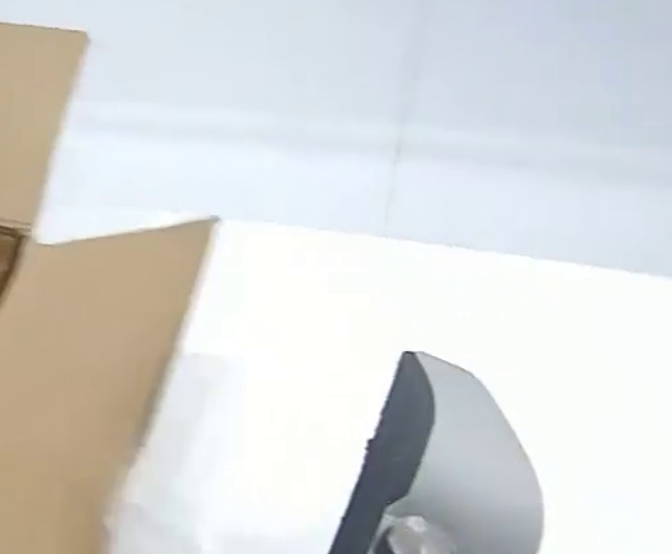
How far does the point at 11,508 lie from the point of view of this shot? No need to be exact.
0.2 metres
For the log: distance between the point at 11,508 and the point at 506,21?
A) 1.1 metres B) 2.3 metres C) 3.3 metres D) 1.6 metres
D
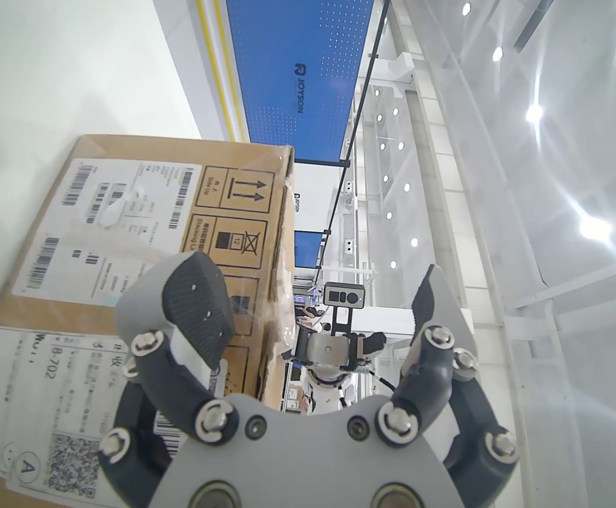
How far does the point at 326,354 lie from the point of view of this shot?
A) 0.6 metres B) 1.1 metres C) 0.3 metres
C
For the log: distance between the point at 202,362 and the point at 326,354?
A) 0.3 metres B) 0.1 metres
A
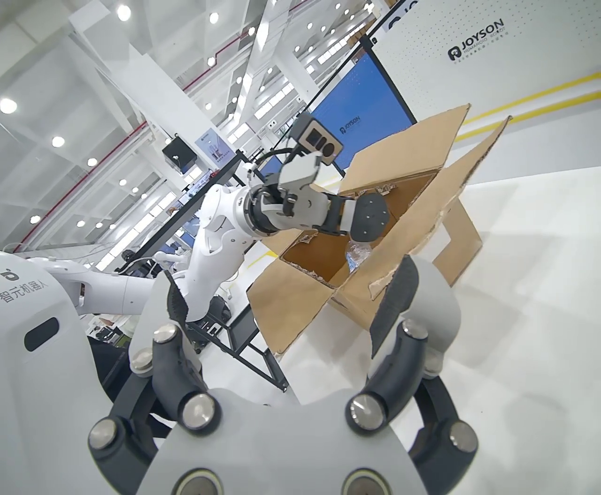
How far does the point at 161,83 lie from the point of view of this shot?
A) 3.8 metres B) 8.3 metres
A
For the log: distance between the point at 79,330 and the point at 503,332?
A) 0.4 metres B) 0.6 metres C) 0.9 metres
B
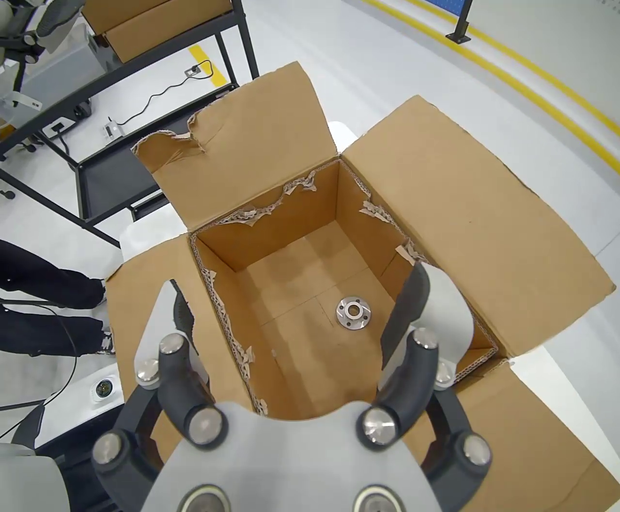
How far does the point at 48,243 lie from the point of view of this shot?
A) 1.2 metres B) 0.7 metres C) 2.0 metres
A
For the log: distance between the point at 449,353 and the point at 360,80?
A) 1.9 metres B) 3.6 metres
A
